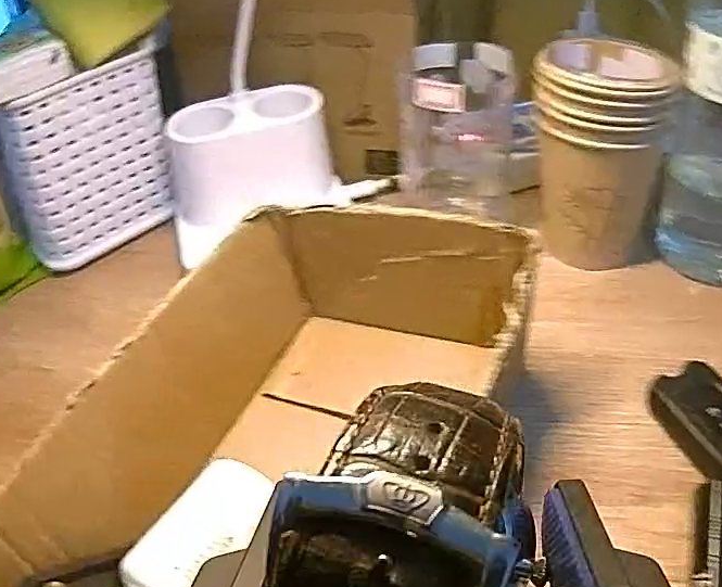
(1) What's the range from the camera to the point at column 343, row 310?
Solution: 32.2 cm
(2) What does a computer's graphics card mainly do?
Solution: It processes and draws the images that are shown on the screen.
(3) Camera-to-point seen at column 716, row 421 range?
Solution: 24.3 cm
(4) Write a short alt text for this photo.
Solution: An open cardboard box on a wooden table, with a dark leather strap held over it and paper cups, a bottle and a white basket behind.
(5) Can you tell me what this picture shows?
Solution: It shows a close view of a gripper holding a brown leather strap with a shiny buckle over an open cardboard box on a wooden surface, with various containers at the back.
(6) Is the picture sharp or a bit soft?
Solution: It is a bit soft and grainy, with fine details such as small print hard to make out.
